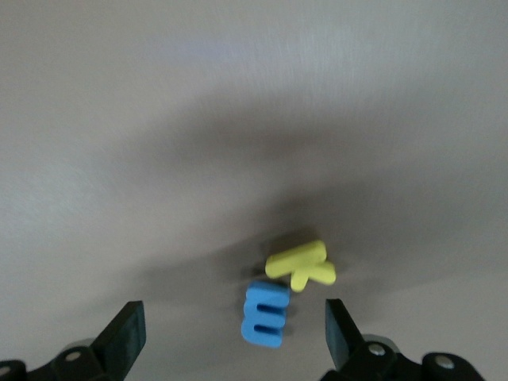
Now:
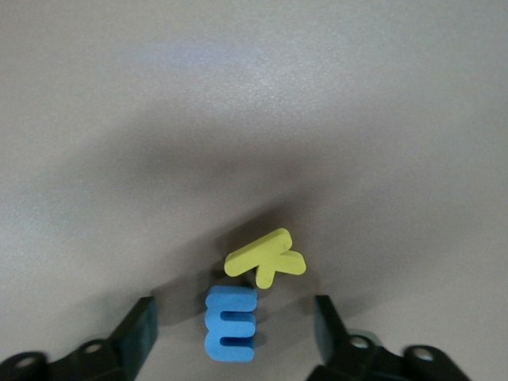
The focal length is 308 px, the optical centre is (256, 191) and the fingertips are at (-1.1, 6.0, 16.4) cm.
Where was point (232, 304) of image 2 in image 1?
[268, 299]
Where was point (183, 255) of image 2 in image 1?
[230, 253]
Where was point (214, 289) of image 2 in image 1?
[254, 283]
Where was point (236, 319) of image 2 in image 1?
[269, 312]
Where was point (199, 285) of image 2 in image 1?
[242, 278]
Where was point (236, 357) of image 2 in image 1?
[266, 342]
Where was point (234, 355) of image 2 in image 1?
[264, 341]
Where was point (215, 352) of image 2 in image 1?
[249, 335]
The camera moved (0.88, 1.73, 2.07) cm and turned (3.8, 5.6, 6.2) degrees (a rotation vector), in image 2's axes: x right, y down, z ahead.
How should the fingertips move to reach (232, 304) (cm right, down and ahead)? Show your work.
Match in image 1: (268, 299)
Lens distortion: small
Without the rotation = (268, 299) rotated by (-3.8, -5.6, -6.2) degrees = (251, 322)
Shift in x = 251 - 232 = 19 px
Pixels from centre = 251 - 256 = -5 px
Depth = (focal length × move right - pixels from centre × move ahead) / shift = (308 × 0.88 - (-5) × 2.07) / 19 = (271.04 - (-10.35)) / 19 = 281.39 / 19 = 14.8 cm
Right of the camera = (x - centre x) × depth / focal length = (232 - 256) × 14.8 / 308 = -1.2 cm
Down from the camera = (y - centre y) × depth / focal length = (304 - 191) × 14.8 / 308 = 5.4 cm
Offset = (right, down, depth) - fingertips = (-1.2, 5.4, 14.8) - (-1.1, 6.0, 16.4) = (-0.1, -0.6, -1.6) cm
Is that point where the fingertips would close? yes
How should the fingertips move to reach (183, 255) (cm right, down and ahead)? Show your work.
Match in image 1: (230, 253)
Lens distortion: small
Without the rotation = (230, 253) rotated by (-3.8, -5.6, -6.2) degrees = (207, 280)
Shift in y = 280 - 255 = 25 px
Pixels from centre = 280 - 191 = 89 px
Depth = (focal length × move down - pixels from centre × move ahead) / shift = (308 × 1.73 - 89 × 2.07) / 25 = (532.84 - 184.23) / 25 = 348.61 / 25 = 13.9 cm
Right of the camera = (x - centre x) × depth / focal length = (183 - 256) × 13.9 / 308 = -3.3 cm
Down from the camera = (y - centre y) × depth / focal length = (255 - 191) × 13.9 / 308 = 2.9 cm
Offset = (right, down, depth) - fingertips = (-3.3, 2.9, 13.9) - (-1.1, 6.0, 16.4) = (-2.2, -3.1, -2.5) cm
Is that point where the fingertips would close? no
